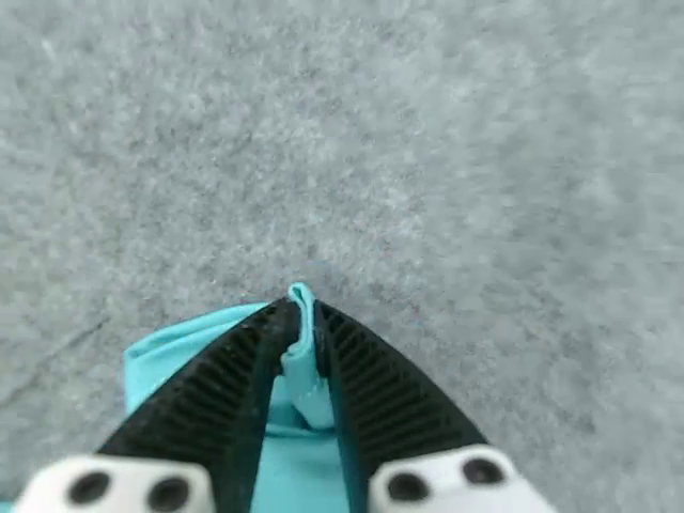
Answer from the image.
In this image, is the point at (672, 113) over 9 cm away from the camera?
Yes

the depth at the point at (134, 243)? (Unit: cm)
About 13.8 cm

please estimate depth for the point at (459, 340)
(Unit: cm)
About 16.7 cm

